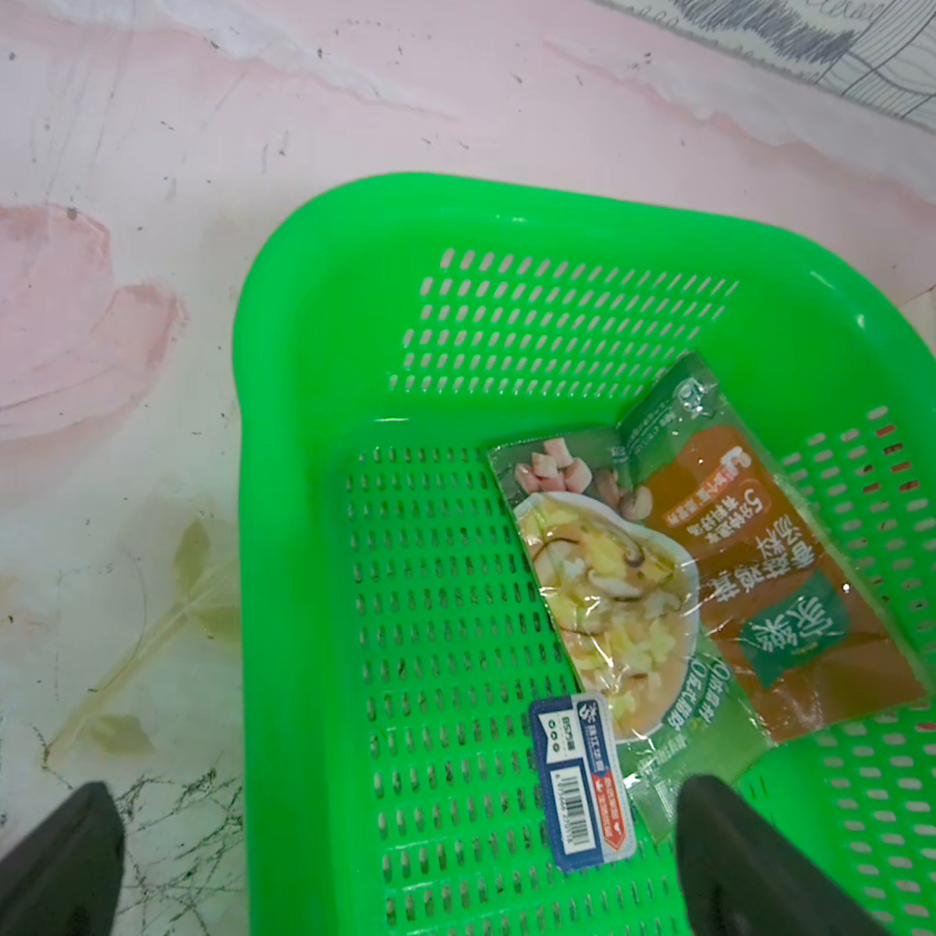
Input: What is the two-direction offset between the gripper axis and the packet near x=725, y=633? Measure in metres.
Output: The alignment correction needed for the packet near x=725, y=633 in the tool frame is 0.135m to the right and 0.085m down.
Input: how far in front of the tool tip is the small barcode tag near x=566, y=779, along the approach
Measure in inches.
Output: Around 3.7in forward.
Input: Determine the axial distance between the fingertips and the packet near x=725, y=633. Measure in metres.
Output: That'd be 0.136m.
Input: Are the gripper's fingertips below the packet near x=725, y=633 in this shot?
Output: Yes.
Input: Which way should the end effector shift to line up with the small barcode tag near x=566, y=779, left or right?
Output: That's right.
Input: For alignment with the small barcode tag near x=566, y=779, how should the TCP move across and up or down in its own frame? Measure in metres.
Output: The gripper should go 0.063m to the right and 0.115m down.
